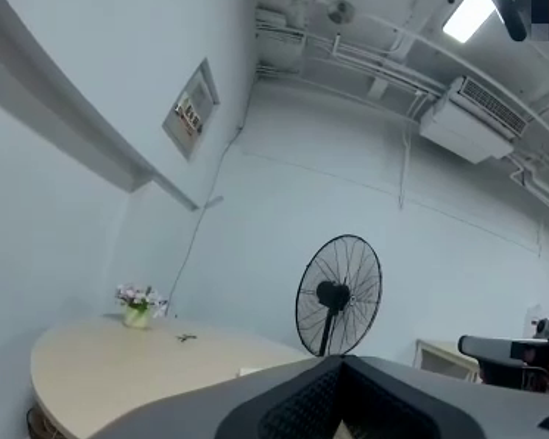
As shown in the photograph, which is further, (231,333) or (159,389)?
(231,333)

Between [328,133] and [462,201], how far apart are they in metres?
1.790

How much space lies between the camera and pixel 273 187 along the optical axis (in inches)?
84.14

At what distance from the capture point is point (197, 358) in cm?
71.9

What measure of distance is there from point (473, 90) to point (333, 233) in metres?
1.905

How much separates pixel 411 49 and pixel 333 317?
261.5cm

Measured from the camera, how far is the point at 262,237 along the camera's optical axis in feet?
6.633

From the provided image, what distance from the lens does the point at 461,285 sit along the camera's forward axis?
1790 mm

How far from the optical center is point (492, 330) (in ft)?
5.281

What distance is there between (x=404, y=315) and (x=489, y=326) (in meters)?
1.294

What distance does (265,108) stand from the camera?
92.80 inches

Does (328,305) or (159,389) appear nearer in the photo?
(159,389)

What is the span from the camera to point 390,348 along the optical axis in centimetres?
170.8

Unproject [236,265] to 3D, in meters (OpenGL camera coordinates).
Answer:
(-0.343, -0.400, -1.967)

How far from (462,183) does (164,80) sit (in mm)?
3024

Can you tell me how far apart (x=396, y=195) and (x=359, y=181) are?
42.6cm

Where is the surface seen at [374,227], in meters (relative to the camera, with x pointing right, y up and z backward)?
(0.962, -0.068, -2.001)

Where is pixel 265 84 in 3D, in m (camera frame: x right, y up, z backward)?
(-0.160, 1.519, -2.403)

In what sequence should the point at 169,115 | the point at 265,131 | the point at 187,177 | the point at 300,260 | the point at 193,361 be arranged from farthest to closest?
the point at 265,131 → the point at 300,260 → the point at 187,177 → the point at 169,115 → the point at 193,361

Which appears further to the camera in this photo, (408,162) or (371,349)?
(408,162)

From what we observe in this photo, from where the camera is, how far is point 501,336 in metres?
1.571

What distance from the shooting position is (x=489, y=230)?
191.2 centimetres

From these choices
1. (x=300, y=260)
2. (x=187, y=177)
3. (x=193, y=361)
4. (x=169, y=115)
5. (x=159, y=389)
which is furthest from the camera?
(x=300, y=260)
